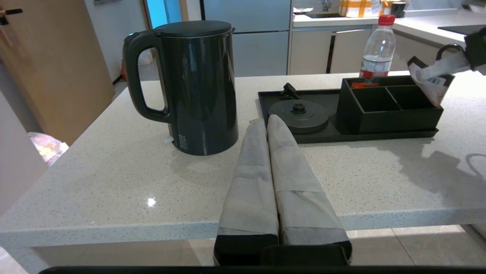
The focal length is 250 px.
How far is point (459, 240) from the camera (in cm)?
127.8
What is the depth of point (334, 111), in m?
0.639
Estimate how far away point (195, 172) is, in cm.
45.6
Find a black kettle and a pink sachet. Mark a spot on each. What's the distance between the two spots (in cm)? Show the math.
Black kettle: pixel (197, 83), depth: about 42.0 cm
Pink sachet: pixel (427, 81), depth: about 48.6 cm
Offset across the image: about 43.7 cm
Depth offset = 48.6 - 42.0 = 6.6 cm
Total distance = sqrt(offset across the image^2 + depth offset^2) = sqrt(43.7^2 + 6.6^2) = 44.2 cm
